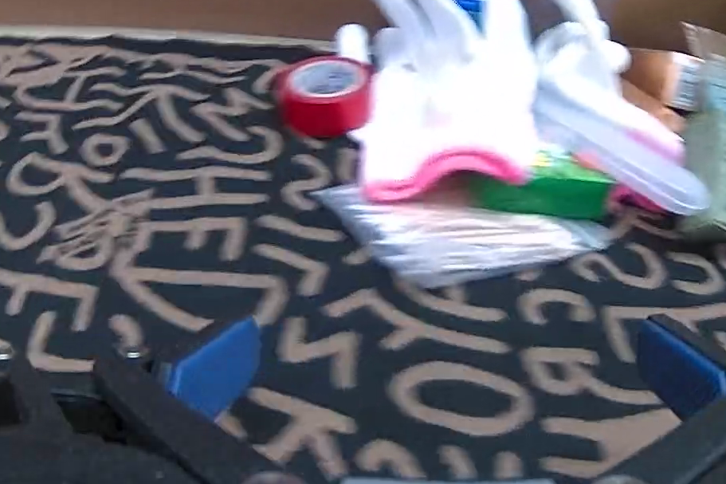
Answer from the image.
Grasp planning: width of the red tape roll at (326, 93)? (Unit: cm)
Approximately 4.4 cm.
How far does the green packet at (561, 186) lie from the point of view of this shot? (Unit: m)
Around 0.246 m.
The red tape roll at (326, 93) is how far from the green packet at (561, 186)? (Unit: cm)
About 11.6 cm apart.
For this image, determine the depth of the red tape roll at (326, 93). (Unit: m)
I'd estimate 0.274 m.
